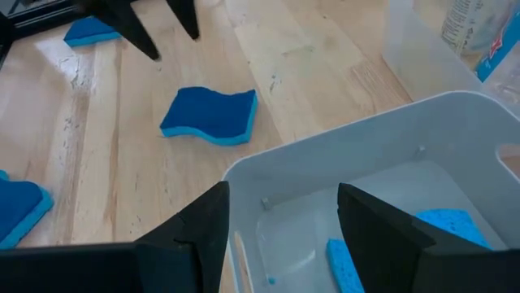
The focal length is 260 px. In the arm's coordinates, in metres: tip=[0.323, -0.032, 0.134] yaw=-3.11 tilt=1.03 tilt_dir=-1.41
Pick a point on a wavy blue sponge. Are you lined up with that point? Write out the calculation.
Wavy blue sponge: pixel (212, 115)
Spot straight below the gripper: (307, 269)
Offset right in the picture ≈ -0.090 m
Offset up in the picture ≈ 0.162 m
Picture right, in the arm's axes = (cos(yaw), sin(yaw)) = (cos(-3.11), sin(-3.11)) = (-1.000, -0.032)
Picture up, in the arm's axes = (-sin(yaw), cos(yaw)) = (0.032, -1.000)
Move = offset right * picture right + offset up * picture up = -0.090 * (-1.000, -0.032) + 0.162 * (0.032, -1.000) = (0.095, -0.159) m
Goal = tip + move = (0.323, -0.032) + (0.095, -0.159) = (0.418, -0.191) m
Distance to move = sqrt(0.095^2 + (-0.159)^2) = 0.185 m
Lined up (within 0.02 m)? 0.185 >= 0.02, so no
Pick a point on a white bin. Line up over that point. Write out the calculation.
White bin: pixel (414, 154)
Spot straight below the gripper: (307, 269)
Offset right in the picture ≈ 0.103 m
Offset up in the picture ≈ 0.084 m
Picture right, in the arm's axes = (cos(yaw), sin(yaw)) = (cos(-3.11), sin(-3.11)) = (-1.000, -0.032)
Picture up, in the arm's axes = (-sin(yaw), cos(yaw)) = (0.032, -1.000)
Move = offset right * picture right + offset up * picture up = 0.103 * (-1.000, -0.032) + 0.084 * (0.032, -1.000) = (-0.100, -0.087) m
Goal = tip + move = (0.323, -0.032) + (-0.100, -0.087) = (0.223, -0.119) m
Distance to move = sqrt((-0.100)^2 + (-0.087)^2) = 0.133 m
Lined up to begin with (within 0.02 m)? 0.133 >= 0.02, so no
